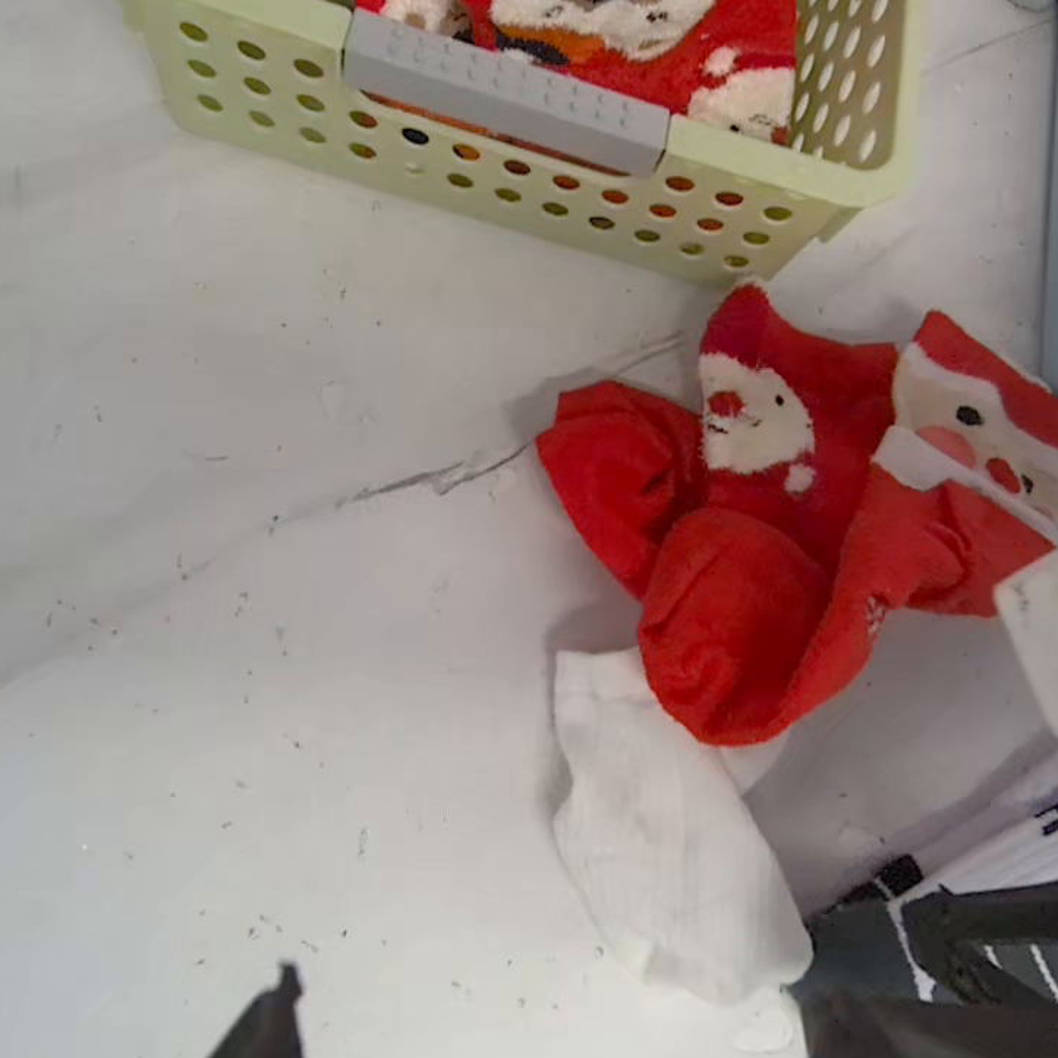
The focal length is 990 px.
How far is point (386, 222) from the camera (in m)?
0.308
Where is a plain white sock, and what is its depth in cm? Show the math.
Location: (671, 846)
Edges: (555, 840), (751, 814)
Apparent span = sqrt((751 - 555)^2 + (840 - 814)^2) = 198 px
True span ≈ 5.5 cm
Distance from the camera = focal length * true span / apparent span = 990 * 5.5 / 198 = 27.5 cm
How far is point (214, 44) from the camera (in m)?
0.252
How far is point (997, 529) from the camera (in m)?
0.282
